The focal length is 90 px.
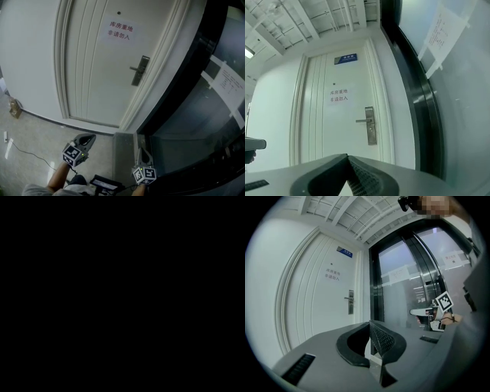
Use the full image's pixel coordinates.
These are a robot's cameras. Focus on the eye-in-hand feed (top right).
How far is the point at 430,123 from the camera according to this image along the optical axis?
66.6cm

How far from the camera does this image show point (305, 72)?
40.66 inches

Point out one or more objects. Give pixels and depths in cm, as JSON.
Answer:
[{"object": "small blue plate", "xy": [348, 59], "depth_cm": 108.2}]

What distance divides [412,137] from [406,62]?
71.6 cm

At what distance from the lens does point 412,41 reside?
81.6 centimetres

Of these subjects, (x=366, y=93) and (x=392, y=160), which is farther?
(x=366, y=93)

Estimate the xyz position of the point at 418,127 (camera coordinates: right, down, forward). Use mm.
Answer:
(415, 218, 665)

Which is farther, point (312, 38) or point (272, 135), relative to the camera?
point (312, 38)

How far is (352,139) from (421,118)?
0.618m

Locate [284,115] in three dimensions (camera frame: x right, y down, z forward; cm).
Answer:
(-98.2, 18.6, 78.2)

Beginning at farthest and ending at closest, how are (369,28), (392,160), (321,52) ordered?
1. (369,28)
2. (321,52)
3. (392,160)

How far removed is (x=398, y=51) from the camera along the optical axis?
38.25 inches

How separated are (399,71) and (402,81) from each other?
13.3cm

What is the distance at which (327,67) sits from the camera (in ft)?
3.470

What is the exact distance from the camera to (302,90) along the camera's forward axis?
91.7 centimetres

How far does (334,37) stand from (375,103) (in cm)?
125.7

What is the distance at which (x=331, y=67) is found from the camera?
3.464 feet

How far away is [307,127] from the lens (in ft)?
2.537
